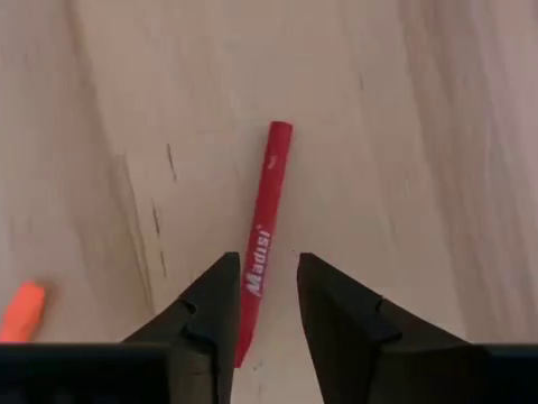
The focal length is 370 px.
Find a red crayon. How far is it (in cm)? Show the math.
Position in the image: (281, 129)
Edges: (236, 367), (282, 122)
Apparent size = √((282 - 236)² + (367 - 122)²) = 249 px
True size ≈ 8.8 cm
Depth = focal length × true size / apparent size = 370 × 8.8 / 249 = 13.1 cm
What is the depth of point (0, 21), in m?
0.131
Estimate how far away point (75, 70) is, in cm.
13.1
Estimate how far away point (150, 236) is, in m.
0.132
